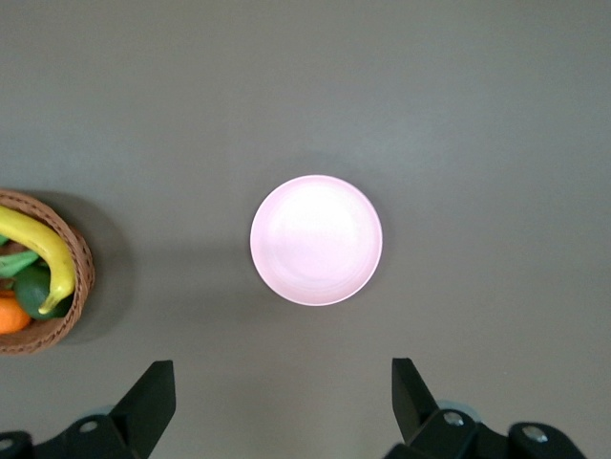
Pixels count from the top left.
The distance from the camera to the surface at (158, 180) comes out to 57.6 centimeters.
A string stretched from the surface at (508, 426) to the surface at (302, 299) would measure 40.6 centimeters.
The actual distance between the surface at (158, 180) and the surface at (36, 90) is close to 23.2 centimeters.
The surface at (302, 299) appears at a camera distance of 56.9 centimeters.
